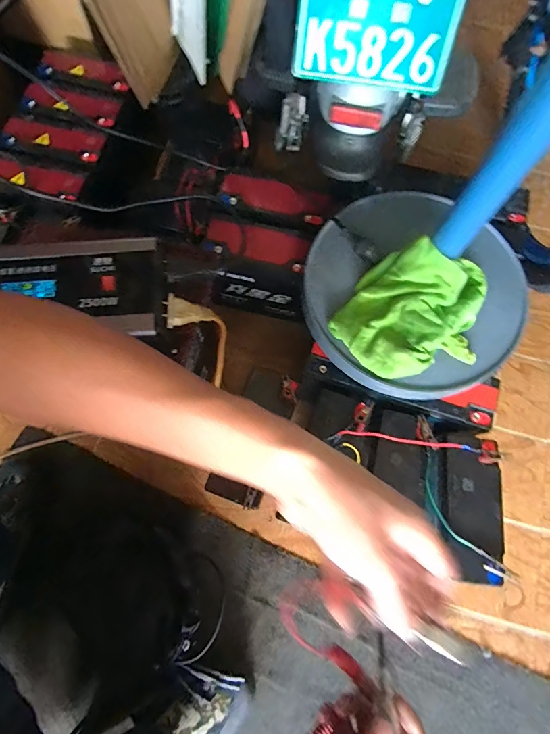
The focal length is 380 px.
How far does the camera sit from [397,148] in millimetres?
658

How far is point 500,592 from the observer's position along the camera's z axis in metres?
0.583

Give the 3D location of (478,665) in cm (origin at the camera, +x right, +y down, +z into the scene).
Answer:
(29.6, 43.4, 54.9)

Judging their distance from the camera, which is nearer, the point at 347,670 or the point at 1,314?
the point at 1,314

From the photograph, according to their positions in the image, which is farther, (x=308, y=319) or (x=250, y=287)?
(x=250, y=287)

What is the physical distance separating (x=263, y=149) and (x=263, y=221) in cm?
32.9

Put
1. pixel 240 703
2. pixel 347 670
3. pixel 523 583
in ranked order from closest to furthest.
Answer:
pixel 347 670 < pixel 240 703 < pixel 523 583

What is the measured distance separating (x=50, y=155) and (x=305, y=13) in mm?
442

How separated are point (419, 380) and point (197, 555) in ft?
1.391

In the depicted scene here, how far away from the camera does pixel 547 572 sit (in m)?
0.593

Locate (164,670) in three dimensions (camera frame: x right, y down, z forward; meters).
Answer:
(-0.142, 0.389, 0.485)

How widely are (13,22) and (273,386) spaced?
2.224ft

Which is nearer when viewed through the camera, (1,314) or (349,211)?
(1,314)

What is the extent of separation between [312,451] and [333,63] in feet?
1.430

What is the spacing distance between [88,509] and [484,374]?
0.598 metres

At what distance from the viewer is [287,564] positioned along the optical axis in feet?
1.912

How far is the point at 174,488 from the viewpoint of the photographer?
628 mm

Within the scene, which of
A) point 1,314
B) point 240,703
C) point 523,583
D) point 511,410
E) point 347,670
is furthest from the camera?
point 511,410

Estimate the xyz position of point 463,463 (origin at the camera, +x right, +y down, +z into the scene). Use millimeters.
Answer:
(239, 123, 479)

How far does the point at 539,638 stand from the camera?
0.565 metres

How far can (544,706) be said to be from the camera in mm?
538

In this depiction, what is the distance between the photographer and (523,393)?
0.676m

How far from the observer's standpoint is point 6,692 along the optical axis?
0.401m
